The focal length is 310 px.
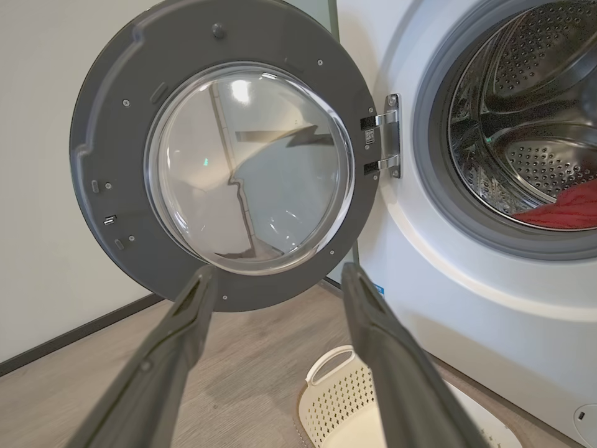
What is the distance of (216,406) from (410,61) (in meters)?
0.745

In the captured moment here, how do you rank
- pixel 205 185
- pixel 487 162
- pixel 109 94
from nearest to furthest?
pixel 109 94 < pixel 205 185 < pixel 487 162

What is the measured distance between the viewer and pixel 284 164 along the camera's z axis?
0.461 m

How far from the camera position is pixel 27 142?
30.19 inches

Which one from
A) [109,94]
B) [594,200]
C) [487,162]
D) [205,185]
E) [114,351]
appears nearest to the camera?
[109,94]

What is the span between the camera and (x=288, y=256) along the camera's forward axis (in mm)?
515

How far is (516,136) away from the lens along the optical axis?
0.667m

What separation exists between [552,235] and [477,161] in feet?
1.077

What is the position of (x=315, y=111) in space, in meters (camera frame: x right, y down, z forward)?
(0.024, -0.163, 0.440)

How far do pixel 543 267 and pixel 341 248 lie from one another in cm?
29.0

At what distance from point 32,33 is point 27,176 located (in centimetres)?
38.0

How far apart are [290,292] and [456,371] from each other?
38.8cm

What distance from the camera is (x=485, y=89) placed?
2.160 feet

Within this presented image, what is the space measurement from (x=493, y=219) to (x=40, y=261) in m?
1.161

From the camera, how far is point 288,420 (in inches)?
23.43

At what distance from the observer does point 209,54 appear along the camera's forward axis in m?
0.355

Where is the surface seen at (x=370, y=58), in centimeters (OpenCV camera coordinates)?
(11.3, -25.9, 47.9)

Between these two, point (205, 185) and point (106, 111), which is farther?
point (205, 185)

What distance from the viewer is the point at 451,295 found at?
55.8 centimetres

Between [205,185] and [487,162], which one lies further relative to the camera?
[487,162]

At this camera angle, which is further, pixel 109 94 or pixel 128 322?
pixel 128 322

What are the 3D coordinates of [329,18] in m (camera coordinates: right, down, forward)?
(0.051, -0.342, 0.503)

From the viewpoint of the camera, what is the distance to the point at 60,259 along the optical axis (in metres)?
0.892
